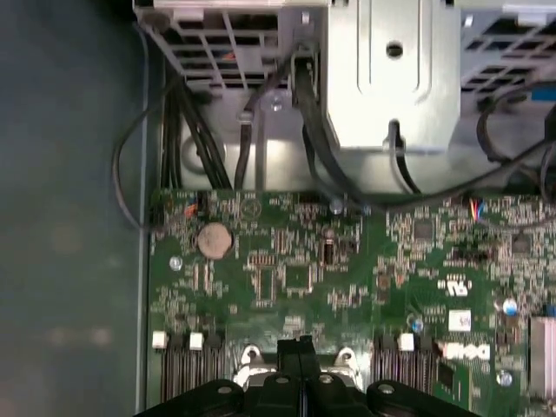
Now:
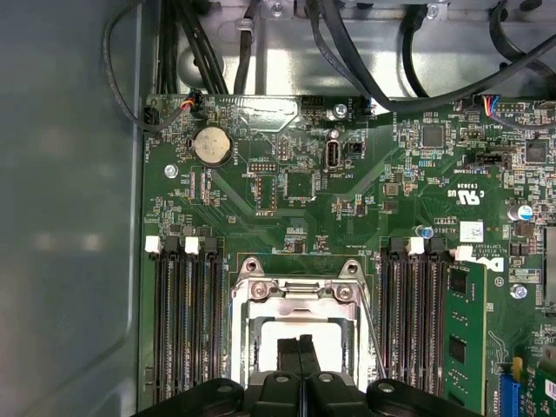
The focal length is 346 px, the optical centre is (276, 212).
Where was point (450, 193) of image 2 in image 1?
[439, 284]
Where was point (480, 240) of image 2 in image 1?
[468, 328]
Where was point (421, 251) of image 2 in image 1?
[411, 348]
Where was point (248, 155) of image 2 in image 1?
[248, 248]
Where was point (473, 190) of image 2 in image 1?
[462, 281]
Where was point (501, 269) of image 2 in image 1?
[488, 356]
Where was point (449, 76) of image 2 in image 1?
[439, 166]
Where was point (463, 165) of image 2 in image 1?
[452, 258]
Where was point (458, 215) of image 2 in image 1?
[447, 304]
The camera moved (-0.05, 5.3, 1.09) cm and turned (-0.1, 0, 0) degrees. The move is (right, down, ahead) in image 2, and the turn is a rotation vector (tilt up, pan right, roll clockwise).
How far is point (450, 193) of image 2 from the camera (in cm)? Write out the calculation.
Same point in image 1: (439, 284)
Lens distortion: small
Without the rotation = (439, 284) rotated by (0.1, 0, 0) degrees = (439, 283)
Parallax in y = 283 − 193 = 90 px
Pixels from centre = 283 − 212 = 71 px
Depth = (focal length × move down − pixels from centre × move ahead) ÷ parallax = (346 × 5.3 − 71 × 1.09) ÷ 90 = (1833.8 − 77.39) ÷ 90 = 1756.41 ÷ 90 = 19.5 cm
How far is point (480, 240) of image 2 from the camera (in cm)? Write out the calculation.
Same point in image 1: (468, 328)
Lens distortion: small
Without the rotation = (468, 328) rotated by (0.1, 0, 0) degrees = (468, 327)
Parallax in y = 327 − 240 = 87 px
Pixels from centre = 327 − 212 = 115 px
Depth = (focal length × move down − pixels from centre × move ahead) ÷ parallax = (346 × 5.3 − 115 × 1.09) ÷ 87 = (1833.8 − 125.35) ÷ 87 = 1708.45 ÷ 87 = 19.6 cm
